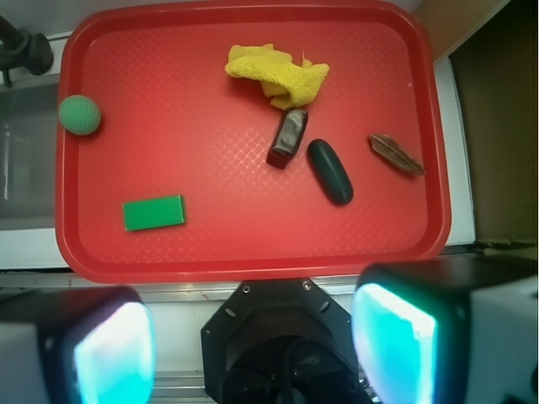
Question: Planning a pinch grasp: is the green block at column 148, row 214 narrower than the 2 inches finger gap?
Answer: yep

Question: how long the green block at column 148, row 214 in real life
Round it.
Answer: The actual length of the green block at column 148, row 214 is close to 3 inches.

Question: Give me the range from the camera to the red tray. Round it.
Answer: The red tray lies at roughly 12 inches from the camera.

